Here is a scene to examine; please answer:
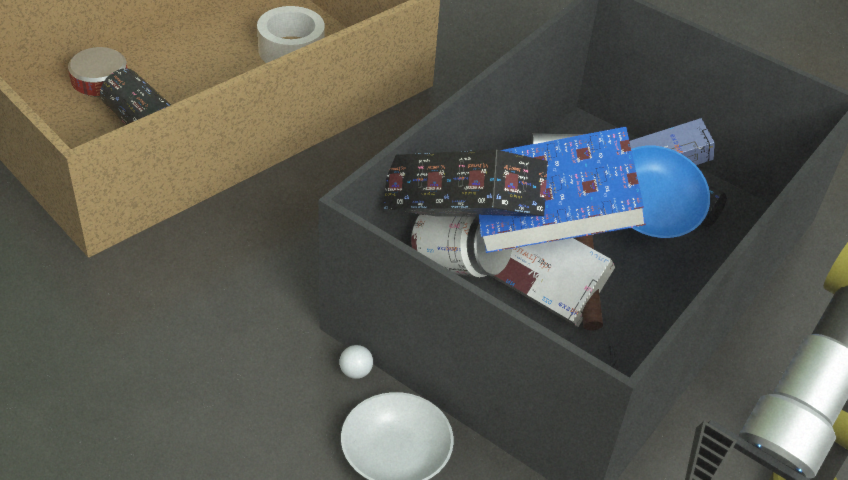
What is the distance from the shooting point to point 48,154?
1374 mm

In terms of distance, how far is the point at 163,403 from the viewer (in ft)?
4.24

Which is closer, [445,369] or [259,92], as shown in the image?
[445,369]

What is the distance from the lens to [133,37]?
1780 mm

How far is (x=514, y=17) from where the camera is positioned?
74.50 inches

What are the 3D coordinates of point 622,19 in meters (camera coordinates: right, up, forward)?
(0.281, 0.312, 1.581)

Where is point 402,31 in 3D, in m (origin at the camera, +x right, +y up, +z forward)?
(-0.031, 0.302, 1.616)

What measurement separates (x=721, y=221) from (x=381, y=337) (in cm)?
55.1

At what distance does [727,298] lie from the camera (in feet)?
4.20

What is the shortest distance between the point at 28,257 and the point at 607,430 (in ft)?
2.55

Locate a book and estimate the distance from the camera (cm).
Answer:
(575,192), 129.1 cm

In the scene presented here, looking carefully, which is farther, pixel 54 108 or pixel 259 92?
pixel 54 108

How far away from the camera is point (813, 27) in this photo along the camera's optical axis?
1.93m

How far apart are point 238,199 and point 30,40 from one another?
0.43 meters

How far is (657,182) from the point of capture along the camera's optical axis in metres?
1.51

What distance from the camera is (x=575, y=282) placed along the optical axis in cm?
138.7

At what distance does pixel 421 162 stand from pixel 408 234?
187 millimetres

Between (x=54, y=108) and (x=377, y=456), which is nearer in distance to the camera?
(x=377, y=456)
